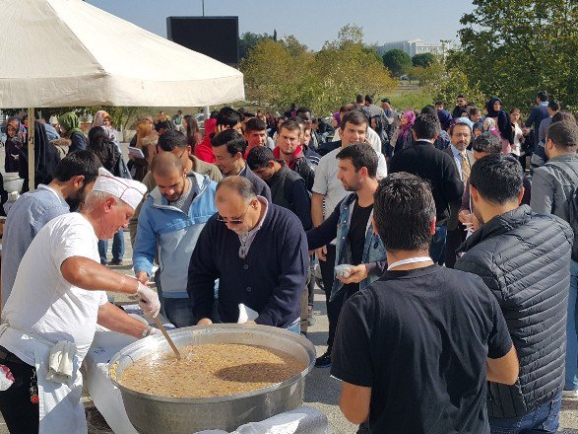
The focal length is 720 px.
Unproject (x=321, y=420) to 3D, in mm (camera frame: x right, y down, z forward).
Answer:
(120, 752, 2662)

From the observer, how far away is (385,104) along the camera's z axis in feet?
59.9

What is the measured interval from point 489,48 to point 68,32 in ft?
101

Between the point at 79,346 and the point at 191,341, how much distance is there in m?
0.65

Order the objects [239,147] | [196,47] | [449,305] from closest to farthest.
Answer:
[449,305] → [239,147] → [196,47]

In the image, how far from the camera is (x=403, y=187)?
2.43 m

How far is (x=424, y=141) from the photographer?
682 centimetres

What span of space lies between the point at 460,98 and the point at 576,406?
15.5 m

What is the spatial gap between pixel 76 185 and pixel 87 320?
1250 mm

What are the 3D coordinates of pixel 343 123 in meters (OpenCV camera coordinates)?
(0.53, -0.91, 7.01)

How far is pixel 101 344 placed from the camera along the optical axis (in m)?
3.94

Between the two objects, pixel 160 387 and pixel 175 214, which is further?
pixel 175 214

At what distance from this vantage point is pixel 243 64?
45.5m

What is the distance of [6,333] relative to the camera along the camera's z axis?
346 centimetres

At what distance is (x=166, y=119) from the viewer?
1304 cm

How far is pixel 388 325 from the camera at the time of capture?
2275mm

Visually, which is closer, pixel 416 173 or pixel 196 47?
pixel 416 173

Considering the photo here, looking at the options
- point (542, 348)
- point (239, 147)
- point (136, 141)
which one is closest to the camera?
point (542, 348)

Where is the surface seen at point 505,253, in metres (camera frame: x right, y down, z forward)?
(0.92, 0.16, 3.04)

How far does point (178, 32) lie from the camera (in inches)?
748

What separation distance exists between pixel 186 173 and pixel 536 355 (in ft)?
9.67

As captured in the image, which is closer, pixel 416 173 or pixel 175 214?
pixel 175 214

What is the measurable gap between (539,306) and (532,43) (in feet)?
97.1
